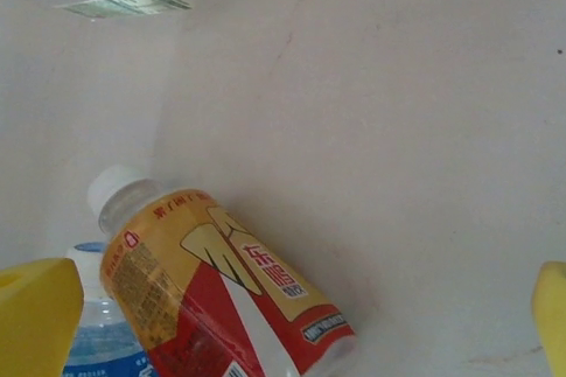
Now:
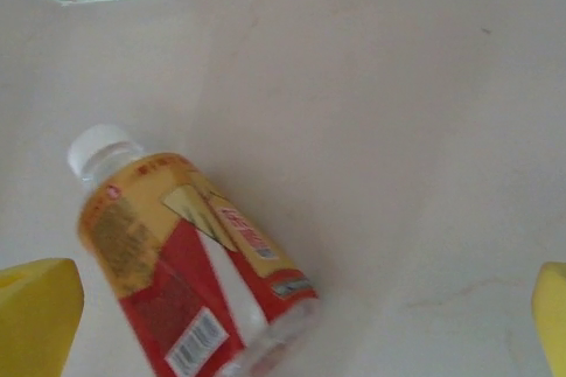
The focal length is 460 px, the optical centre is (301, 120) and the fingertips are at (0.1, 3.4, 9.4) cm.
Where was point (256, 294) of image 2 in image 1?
[284, 342]
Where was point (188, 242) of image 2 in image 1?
[210, 287]
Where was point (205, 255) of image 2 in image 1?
[229, 301]
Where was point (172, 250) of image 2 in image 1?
[193, 298]
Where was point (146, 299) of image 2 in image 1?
[172, 352]
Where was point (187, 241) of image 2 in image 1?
[209, 287]
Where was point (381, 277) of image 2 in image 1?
[424, 313]
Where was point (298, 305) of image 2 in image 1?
[331, 347]
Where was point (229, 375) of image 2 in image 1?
out of view
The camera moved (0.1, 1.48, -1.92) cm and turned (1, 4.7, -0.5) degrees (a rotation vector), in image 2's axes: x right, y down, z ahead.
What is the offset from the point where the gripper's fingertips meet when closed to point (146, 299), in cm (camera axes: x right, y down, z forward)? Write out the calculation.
Same point in image 1: (172, 352)
Lens distortion: small
With the camera's turn undone = (172, 352) rotated by (-1, -4.7, 0.5) degrees = (127, 367)
Shift in y = 367 - 299 = 68 px
Pixels from centre = 367 - 120 = 247 px
Depth = (focal length * move down - pixels from centre * move ahead) / shift = (460 * 1.48 - 247 * (-1.92)) / 68 = (680.8 - (-474.24)) / 68 = 1155.04 / 68 = 17.0 cm
Right of the camera = (x - centre x) * depth / focal length = (146 - 301) * 17.0 / 460 = -5.7 cm
Down from the camera = (y - centre y) * depth / focal length = (299 - 120) * 17.0 / 460 = 6.6 cm
From the fingertips = (right, down, depth) - fingertips = (-5.7, 6.6, 17.0) - (0.1, 3.4, 9.4) = (-5.8, 3.2, 7.6) cm
Would closing now pinch that exact spot? no
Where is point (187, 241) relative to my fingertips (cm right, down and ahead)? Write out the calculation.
Same point in image 1: (209, 287)
Lens distortion: small
With the camera's turn undone = (209, 287) rotated by (-1, -4.7, 0.5) degrees = (167, 299)
Shift in y = 299 - 241 = 58 px
Pixels from centre = 299 - 120 = 179 px
Depth = (focal length * move down - pixels from centre * move ahead) / shift = (460 * 1.48 - 179 * (-1.92)) / 58 = (680.8 - (-343.68)) / 58 = 1024.48 / 58 = 17.7 cm
Right of the camera = (x - centre x) * depth / focal length = (187 - 301) * 17.7 / 460 = -4.4 cm
Down from the camera = (y - centre y) * depth / focal length = (241 - 120) * 17.7 / 460 = 4.7 cm
From the fingertips = (right, down, depth) - fingertips = (-4.4, 4.7, 17.7) - (0.1, 3.4, 9.4) = (-4.5, 1.3, 8.3) cm
Would closing now pinch that exact spot? no
